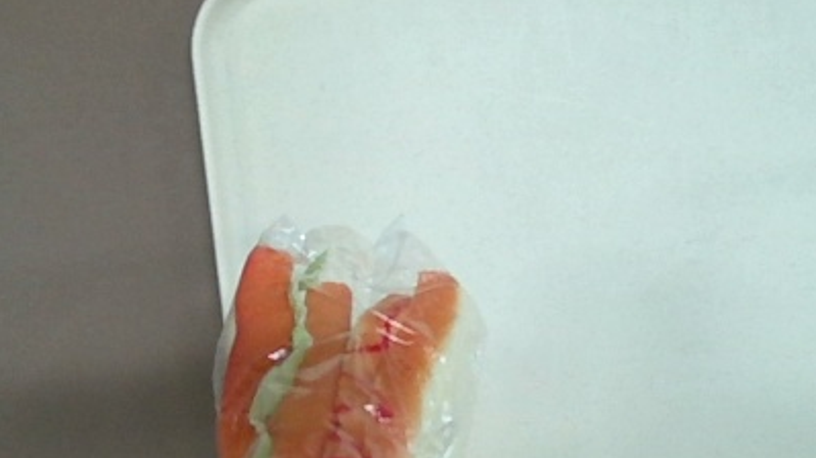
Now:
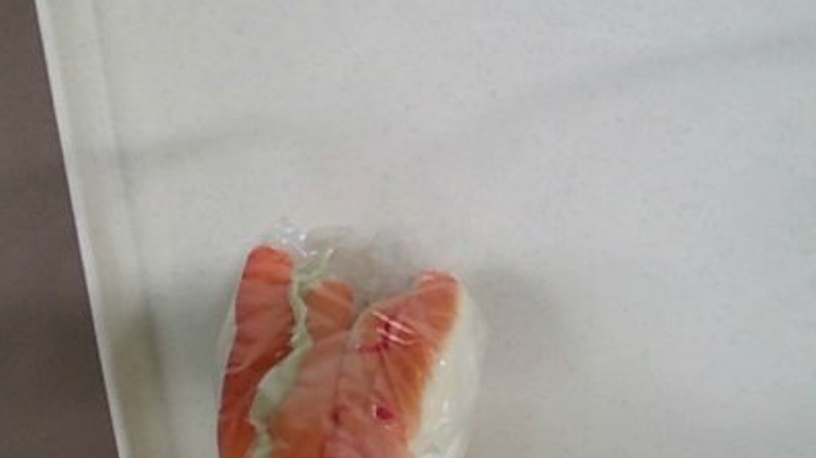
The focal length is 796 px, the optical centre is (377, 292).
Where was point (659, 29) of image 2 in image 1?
[594, 97]
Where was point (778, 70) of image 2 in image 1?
[668, 125]
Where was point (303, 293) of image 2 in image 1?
moved
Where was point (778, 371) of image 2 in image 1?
[670, 319]
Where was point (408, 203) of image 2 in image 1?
[431, 204]
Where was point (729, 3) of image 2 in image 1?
[637, 82]
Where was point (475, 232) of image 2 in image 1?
[474, 223]
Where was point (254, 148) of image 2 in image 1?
[330, 165]
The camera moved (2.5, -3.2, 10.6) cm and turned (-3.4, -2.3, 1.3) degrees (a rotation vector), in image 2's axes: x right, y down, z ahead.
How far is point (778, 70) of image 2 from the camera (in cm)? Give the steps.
Match in image 1: (668, 125)
Lens distortion: small
Corrected for the turn = (668, 125) rotated by (3.4, 2.3, -1.3) degrees = (705, 65)
Disparity in x = 705 − 778 = -73 px
Pixels from centre = 705 − 377 = 328 px
Depth = (focal length × move right − pixels from centre × move ahead) / disparity = (796 × 2.5 − 328 × 10.6) / (-73) = (1990 − 3476.8) / (-73) = -1486.8 / (-73) = 20.4 cm
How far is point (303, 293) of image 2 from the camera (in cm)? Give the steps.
Match in image 1: it moved, so can't triangulate
Estimated depth ≈ 18.5 cm
